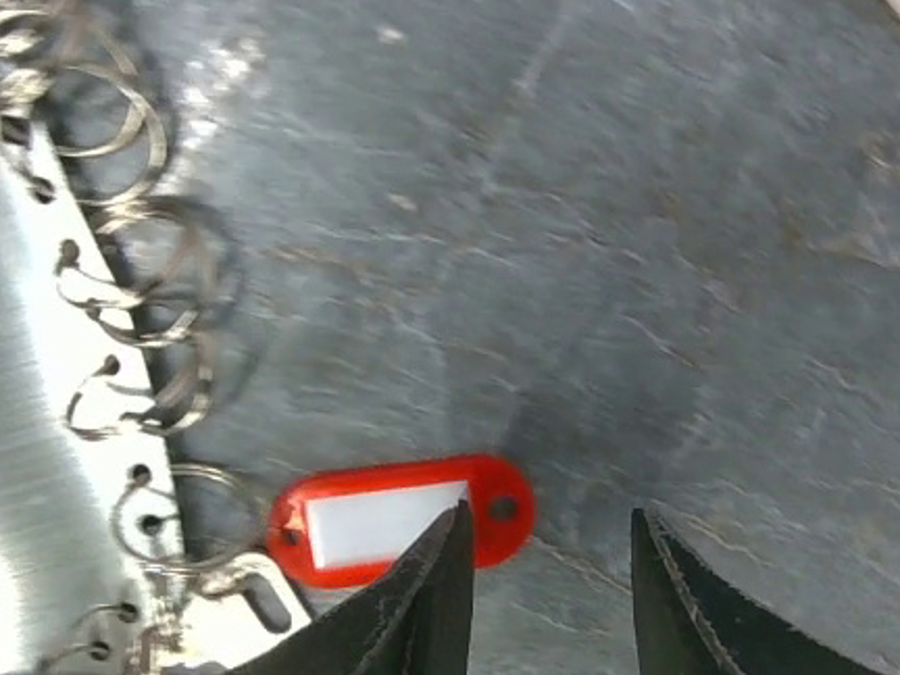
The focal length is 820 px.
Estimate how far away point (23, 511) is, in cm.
14.3
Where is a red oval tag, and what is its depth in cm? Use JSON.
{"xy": [396, 521], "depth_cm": 14.9}
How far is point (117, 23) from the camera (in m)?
0.124
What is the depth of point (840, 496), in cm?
16.1
